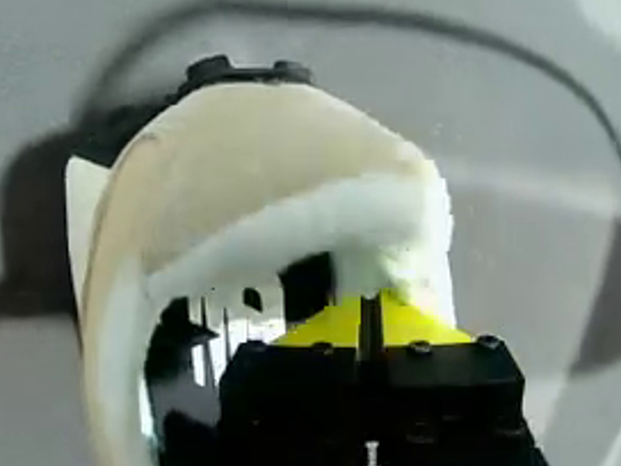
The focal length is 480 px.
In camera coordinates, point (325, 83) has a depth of 0.180 m.
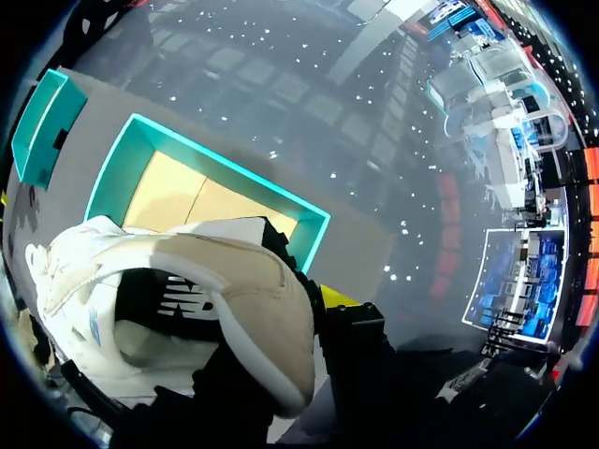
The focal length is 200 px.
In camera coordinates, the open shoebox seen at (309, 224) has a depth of 0.345 m.
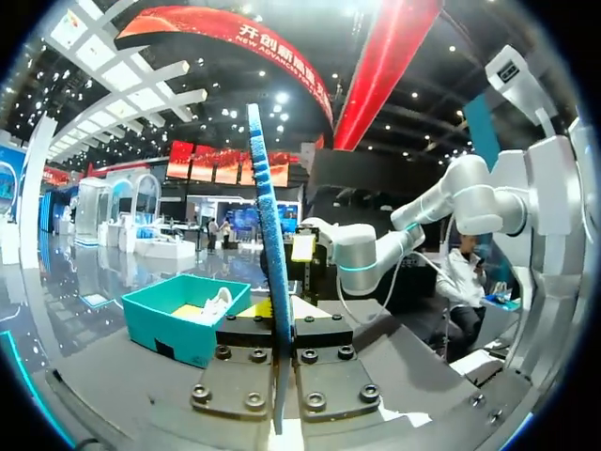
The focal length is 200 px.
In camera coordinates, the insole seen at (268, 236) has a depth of 0.080 m.
